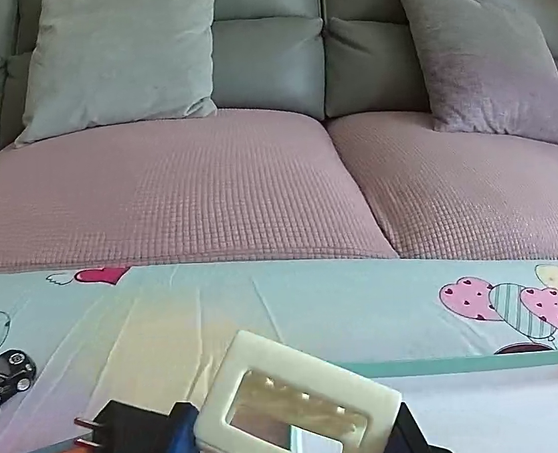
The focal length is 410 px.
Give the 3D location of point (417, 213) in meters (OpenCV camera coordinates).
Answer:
(0.171, -0.021, 0.495)

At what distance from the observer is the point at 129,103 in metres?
0.711

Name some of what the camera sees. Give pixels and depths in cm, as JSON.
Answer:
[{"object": "white hair clip", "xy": [299, 425], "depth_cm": 10.7}]

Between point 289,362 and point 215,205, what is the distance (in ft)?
1.245

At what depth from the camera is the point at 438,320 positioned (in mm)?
304

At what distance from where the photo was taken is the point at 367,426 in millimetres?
100

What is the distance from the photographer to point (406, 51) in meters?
0.838

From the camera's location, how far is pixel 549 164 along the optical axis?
63.8 centimetres

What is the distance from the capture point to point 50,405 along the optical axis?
22.9 cm

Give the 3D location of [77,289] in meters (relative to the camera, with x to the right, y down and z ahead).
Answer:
(-0.181, 0.050, 0.334)

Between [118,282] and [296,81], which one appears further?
[296,81]

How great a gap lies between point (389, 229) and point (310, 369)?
1.348 feet

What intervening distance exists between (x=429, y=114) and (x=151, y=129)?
57.4 centimetres

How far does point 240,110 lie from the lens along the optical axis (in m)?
0.826

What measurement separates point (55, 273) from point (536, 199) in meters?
0.615

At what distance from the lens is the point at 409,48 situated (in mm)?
838

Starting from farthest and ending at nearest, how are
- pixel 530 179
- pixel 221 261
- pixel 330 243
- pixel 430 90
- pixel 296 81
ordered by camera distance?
pixel 296 81 → pixel 430 90 → pixel 530 179 → pixel 330 243 → pixel 221 261

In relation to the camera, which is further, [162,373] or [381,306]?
[381,306]
